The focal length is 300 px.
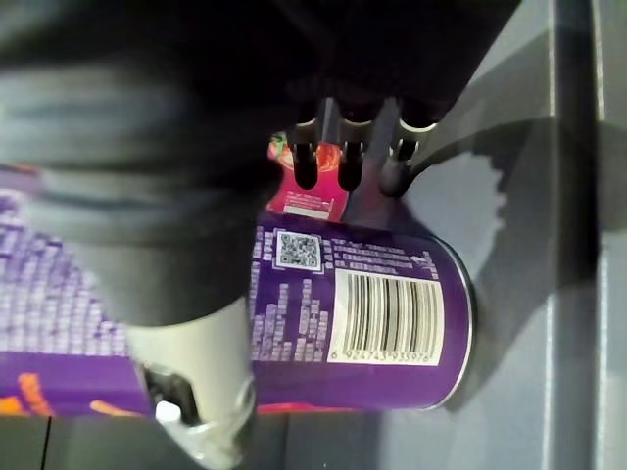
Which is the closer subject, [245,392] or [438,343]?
[245,392]

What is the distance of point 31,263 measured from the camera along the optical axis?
8.3cm

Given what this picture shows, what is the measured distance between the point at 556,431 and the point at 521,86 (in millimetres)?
123

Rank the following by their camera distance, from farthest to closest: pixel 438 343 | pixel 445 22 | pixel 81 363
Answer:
pixel 438 343 → pixel 81 363 → pixel 445 22

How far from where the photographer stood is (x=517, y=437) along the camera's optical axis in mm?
99

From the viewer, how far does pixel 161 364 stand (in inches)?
2.66

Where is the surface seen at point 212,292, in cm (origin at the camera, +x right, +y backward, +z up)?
(-1.9, -6.2, -1.0)

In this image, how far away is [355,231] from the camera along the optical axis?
4.84 inches

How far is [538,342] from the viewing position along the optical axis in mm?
98

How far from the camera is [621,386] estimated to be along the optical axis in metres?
0.081

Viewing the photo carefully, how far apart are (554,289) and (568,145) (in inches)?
1.92

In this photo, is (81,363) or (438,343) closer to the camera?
(81,363)

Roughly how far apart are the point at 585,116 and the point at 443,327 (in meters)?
0.088

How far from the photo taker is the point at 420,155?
16.9cm

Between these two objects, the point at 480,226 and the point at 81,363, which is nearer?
the point at 81,363

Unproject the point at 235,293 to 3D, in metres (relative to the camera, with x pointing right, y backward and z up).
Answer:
(-0.016, -0.066, -0.010)

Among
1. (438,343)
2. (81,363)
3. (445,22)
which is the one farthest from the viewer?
(438,343)

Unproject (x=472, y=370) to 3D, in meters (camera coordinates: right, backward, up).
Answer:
(0.066, -0.118, -0.049)

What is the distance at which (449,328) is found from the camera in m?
0.115

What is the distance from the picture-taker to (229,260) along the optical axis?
61 millimetres

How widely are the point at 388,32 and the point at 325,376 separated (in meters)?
0.099

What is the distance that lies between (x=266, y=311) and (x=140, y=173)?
62mm

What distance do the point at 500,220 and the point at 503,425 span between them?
0.244 ft
